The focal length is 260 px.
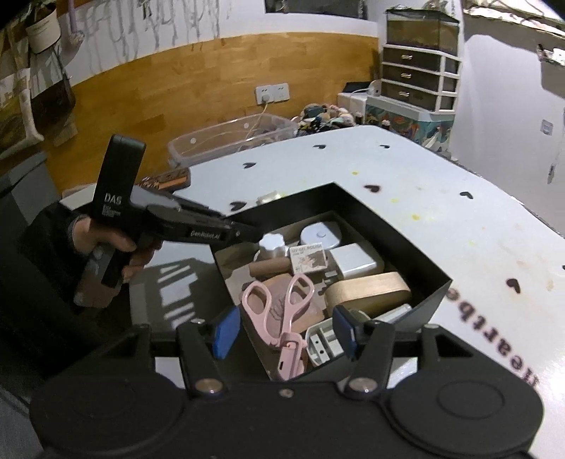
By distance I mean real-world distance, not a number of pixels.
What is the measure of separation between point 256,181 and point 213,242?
0.898 feet

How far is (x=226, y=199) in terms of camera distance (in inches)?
17.96

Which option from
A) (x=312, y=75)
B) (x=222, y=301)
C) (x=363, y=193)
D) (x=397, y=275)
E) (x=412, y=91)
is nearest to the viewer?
(x=397, y=275)

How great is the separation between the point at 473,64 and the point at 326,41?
75.1 centimetres

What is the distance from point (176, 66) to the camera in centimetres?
85.1

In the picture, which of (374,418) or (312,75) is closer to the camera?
(374,418)

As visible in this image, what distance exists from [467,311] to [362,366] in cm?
27.0

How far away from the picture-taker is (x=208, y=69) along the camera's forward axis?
0.923m

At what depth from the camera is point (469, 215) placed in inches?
15.09

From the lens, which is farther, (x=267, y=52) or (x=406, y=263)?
(x=267, y=52)

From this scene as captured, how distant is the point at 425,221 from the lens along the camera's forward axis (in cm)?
37.6

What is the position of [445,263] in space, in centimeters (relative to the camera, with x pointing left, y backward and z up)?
(-21.2, -30.9, -2.4)

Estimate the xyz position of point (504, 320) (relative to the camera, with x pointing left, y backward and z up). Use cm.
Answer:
(-26.4, -23.0, -9.2)

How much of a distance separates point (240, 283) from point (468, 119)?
4.231 feet

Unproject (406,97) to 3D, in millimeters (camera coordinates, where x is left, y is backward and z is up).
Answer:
(-544, -985, 682)

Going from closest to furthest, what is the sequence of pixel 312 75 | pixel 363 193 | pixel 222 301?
1. pixel 222 301
2. pixel 363 193
3. pixel 312 75

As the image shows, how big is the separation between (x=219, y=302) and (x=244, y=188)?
0.833ft

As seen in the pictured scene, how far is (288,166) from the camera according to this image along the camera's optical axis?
1.759 ft

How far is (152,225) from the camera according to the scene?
7.99 inches

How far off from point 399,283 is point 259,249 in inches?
6.36

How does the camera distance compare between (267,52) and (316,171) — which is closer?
(316,171)

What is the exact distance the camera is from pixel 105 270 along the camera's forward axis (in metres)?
0.219

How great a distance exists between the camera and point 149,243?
22.9 centimetres
